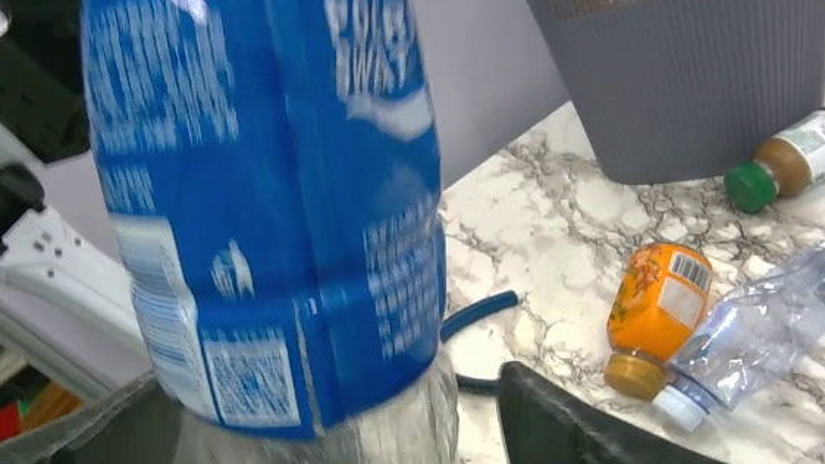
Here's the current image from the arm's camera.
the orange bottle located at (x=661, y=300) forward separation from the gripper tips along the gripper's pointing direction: 7.6 in
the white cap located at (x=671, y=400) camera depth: 15.7 in
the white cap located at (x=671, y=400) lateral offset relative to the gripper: 8.7 in to the right
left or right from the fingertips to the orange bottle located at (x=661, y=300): right
